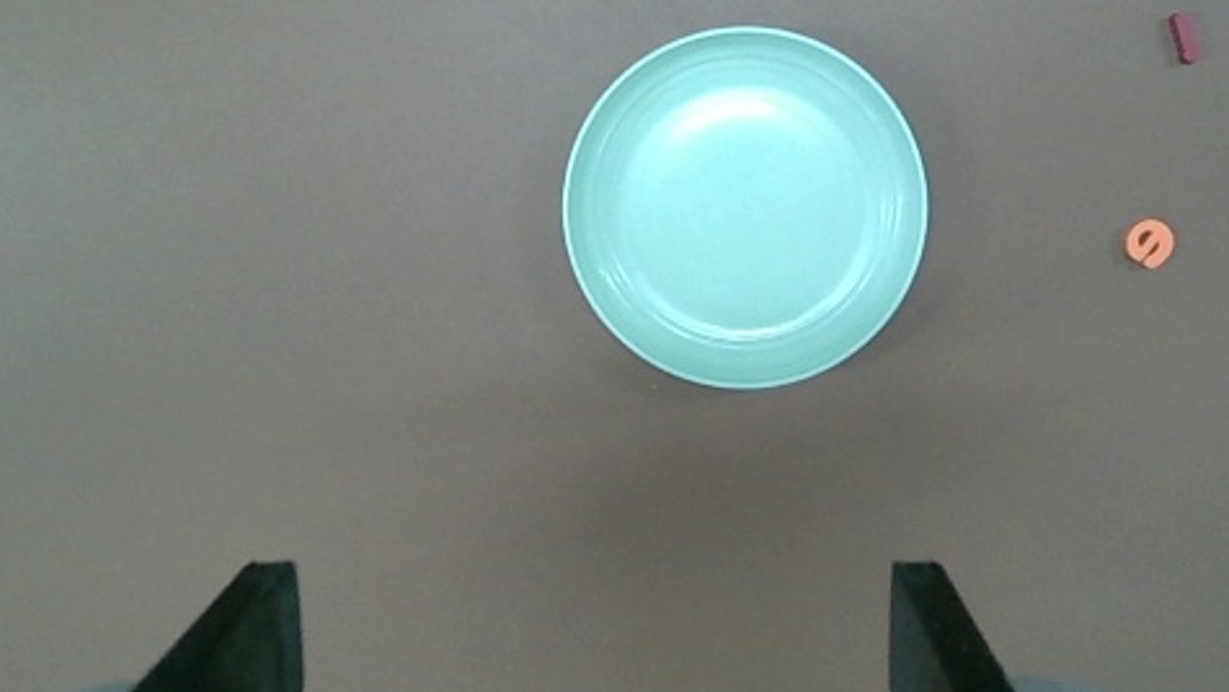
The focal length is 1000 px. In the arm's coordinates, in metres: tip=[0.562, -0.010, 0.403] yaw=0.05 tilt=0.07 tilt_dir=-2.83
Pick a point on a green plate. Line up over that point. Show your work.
Green plate: pixel (747, 187)
Spot straight below the gripper: (690, 240)
Gap right in the image ≈ 0.032 m
Gap up in the image ≈ 0.028 m
Image right, in the arm's axes = (cos(yaw), sin(yaw)) = (cos(0.05), sin(0.05)) = (0.999, 0.050)
Image up, in the arm's axes = (-sin(yaw), cos(yaw)) = (-0.050, 0.999)
Move = gap right * image right + gap up * image up = 0.032 * (0.999, 0.050) + 0.028 * (-0.050, 0.999) = (0.031, 0.030) m
Goal = tip + move = (0.562, -0.010) + (0.031, 0.030) = (0.593, 0.020) m
Distance to move = sqrt(0.031^2 + 0.030^2) = 0.043 m
Lined up to begin with (within 0.02 m)? 0.043 >= 0.02, so no
